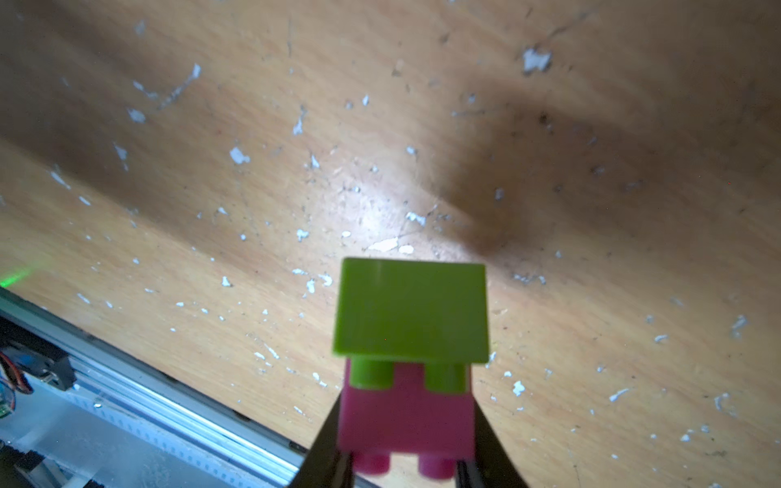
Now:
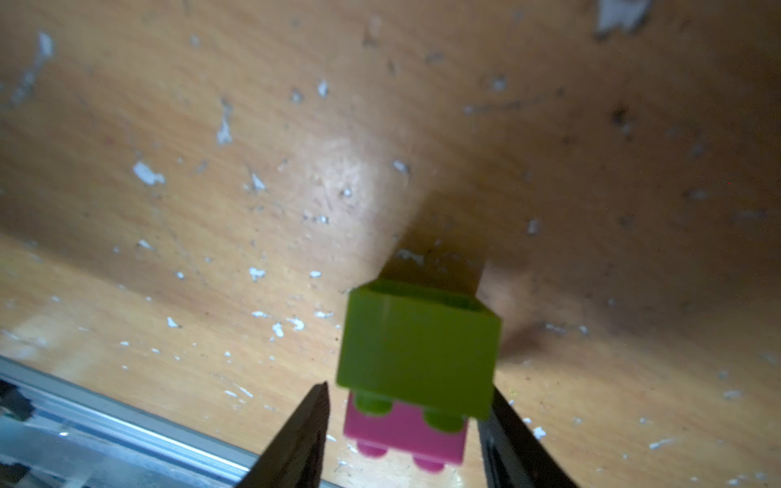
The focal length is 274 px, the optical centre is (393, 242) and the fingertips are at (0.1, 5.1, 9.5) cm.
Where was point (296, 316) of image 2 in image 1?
[326, 273]
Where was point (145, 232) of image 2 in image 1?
[225, 200]
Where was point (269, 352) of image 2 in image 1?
[300, 309]
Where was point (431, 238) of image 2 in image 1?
[430, 203]
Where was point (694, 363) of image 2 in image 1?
[627, 309]
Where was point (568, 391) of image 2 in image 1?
[538, 340]
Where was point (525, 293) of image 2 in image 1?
[497, 247]
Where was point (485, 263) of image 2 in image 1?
[468, 222]
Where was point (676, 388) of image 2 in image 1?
[618, 334]
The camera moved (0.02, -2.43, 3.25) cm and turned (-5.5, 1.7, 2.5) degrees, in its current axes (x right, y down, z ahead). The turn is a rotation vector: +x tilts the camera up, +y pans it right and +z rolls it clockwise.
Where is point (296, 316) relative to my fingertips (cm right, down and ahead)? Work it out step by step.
In image 1: (326, 273)
Lens distortion: small
With the camera's turn undone = (326, 273) rotated by (5.5, -1.7, -2.5) degrees = (319, 250)
Parallax in y = 250 − 316 = -66 px
Pixels from centre = 250 − 242 = 8 px
Depth = (focal length × move down − pixels from centre × move ahead) ÷ parallax = (274 × (-2.43) − 8 × 3.25) ÷ (-66) = (-665.82 − 26) ÷ (-66) = -691.82 ÷ (-66) = 10.5 cm
Right of the camera = (x − centre x) × depth ÷ focal length = (296 − 393) × 10.5 ÷ 274 = -3.7 cm
Down from the camera = (y − centre y) × depth ÷ focal length = (316 − 242) × 10.5 ÷ 274 = 2.8 cm
Offset = (right, down, depth) − fingertips = (-3.7, 2.8, 10.5) − (0.1, 5.1, 9.5) = (-3.8, -2.3, 1.0) cm
Would closing now pinch that exact spot? no
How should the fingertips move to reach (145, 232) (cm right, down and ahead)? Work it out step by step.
In image 1: (225, 200)
Lens distortion: small
With the camera's turn undone = (225, 200) rotated by (5.5, -1.7, -2.5) degrees = (208, 179)
Parallax in x = 208 − 145 = 63 px
Pixels from centre = 208 − 393 = -185 px
Depth = (focal length × move right − pixels from centre × move ahead) ÷ parallax = (274 × 0.02 − (-185) × 3.25) ÷ 63 = (5.48 − (-601.25)) ÷ 63 = 606.73 ÷ 63 = 9.6 cm
Right of the camera = (x − centre x) × depth ÷ focal length = (145 − 393) × 9.6 ÷ 274 = -8.7 cm
Down from the camera = (y − centre y) × depth ÷ focal length = (232 − 242) × 9.6 ÷ 274 = -0.4 cm
Offset = (right, down, depth) − fingertips = (-8.7, -0.4, 9.6) − (0.1, 5.1, 9.5) = (-8.8, -5.5, 0.1) cm
Would closing now pinch that exact spot? no
